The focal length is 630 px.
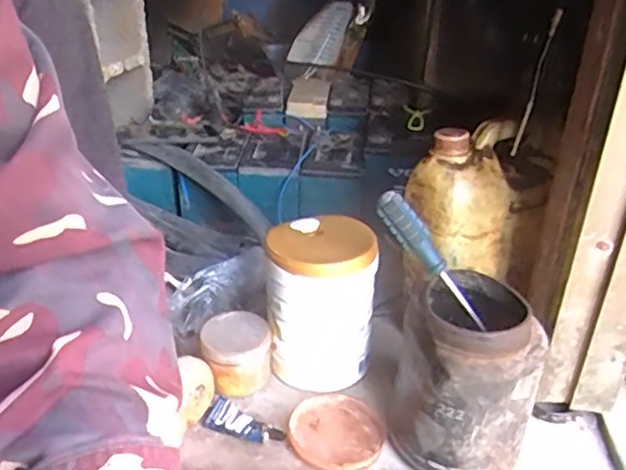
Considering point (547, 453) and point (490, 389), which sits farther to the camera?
point (547, 453)

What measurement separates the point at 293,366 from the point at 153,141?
49.2 cm

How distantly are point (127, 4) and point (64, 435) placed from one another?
3.672 ft

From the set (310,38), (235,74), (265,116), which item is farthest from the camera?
(235,74)

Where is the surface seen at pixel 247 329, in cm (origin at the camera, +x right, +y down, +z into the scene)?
(-7.8, 11.2, 74.0)

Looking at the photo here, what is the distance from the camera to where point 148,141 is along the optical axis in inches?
40.85

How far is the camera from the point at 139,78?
126.7cm

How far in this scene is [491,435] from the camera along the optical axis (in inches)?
24.02

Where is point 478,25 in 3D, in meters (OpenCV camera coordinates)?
(0.273, -0.347, 1.069)

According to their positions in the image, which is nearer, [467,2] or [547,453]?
[547,453]

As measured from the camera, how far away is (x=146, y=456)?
0.273m

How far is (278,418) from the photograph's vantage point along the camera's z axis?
710mm

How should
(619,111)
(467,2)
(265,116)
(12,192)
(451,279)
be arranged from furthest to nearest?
(265,116), (467,2), (451,279), (619,111), (12,192)

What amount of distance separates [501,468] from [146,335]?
1.451 feet

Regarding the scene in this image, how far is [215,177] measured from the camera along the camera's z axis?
964 mm

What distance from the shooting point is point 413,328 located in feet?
2.153

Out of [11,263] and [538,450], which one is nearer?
[11,263]

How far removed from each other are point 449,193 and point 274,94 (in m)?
0.563

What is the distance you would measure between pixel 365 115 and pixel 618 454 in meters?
0.678

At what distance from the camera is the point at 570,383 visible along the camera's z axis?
2.267 feet

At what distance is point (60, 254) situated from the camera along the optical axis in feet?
0.999

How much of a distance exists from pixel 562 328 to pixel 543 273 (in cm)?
5.9

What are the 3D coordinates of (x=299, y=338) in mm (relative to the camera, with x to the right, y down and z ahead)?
(-16, 118, 718)
